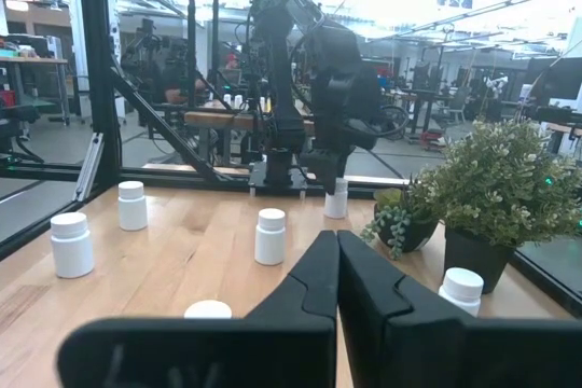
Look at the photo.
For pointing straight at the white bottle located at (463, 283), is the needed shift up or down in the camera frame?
Down, in the camera frame.

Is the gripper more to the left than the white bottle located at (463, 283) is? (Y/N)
Y

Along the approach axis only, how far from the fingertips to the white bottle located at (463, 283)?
Still 0.196 m.

